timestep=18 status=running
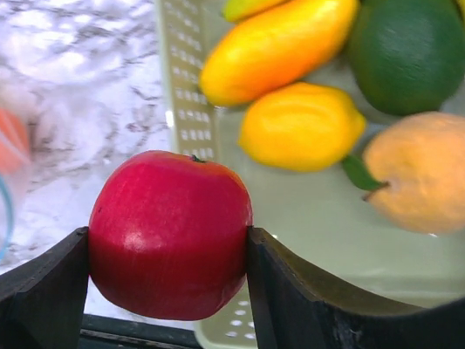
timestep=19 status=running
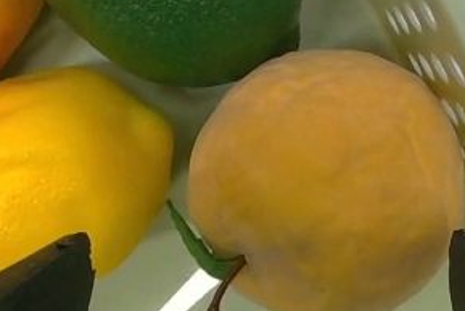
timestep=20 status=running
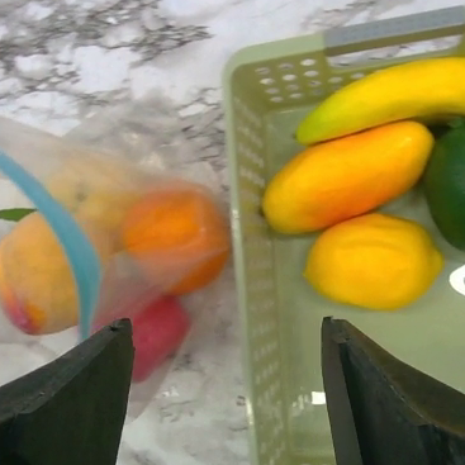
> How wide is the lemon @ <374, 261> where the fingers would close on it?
8.2 centimeters.
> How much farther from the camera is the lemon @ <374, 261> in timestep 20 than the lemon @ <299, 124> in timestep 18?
8.0 centimeters.
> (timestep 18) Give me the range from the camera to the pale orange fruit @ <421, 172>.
19.0 centimeters.
